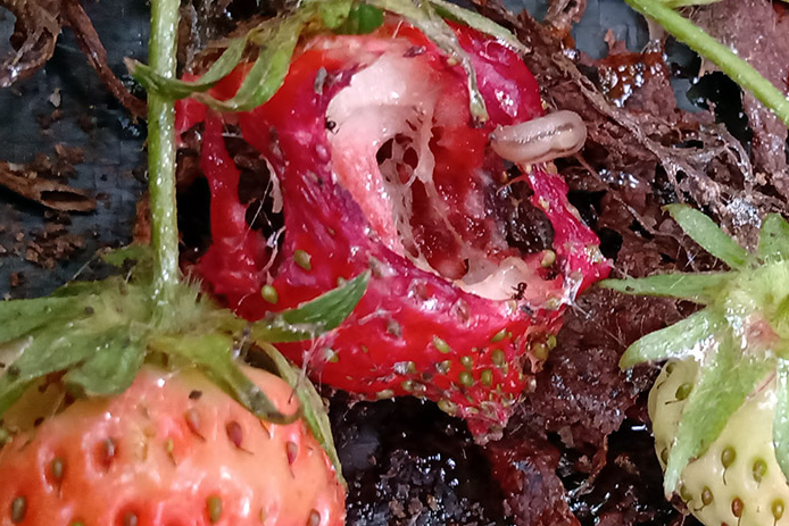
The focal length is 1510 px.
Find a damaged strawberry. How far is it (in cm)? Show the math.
Pixel: (399, 202)
Opposite edges: (273, 35), (529, 381)
Span in pixels = √((529 - 273)² + (381 - 35)²) = 430 px
Physical span ≈ 3.0 cm
Distance from the camera = focal length · physical span / span in pixels = 1510 · 3.0 / 430 = 10.5 cm
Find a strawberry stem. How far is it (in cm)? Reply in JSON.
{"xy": [692, 41], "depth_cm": 11.1}
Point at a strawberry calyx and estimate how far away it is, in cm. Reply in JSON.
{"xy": [787, 348], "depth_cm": 10.6}
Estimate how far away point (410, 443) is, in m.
0.123
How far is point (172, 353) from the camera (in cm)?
9.7
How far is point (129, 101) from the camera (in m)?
0.121
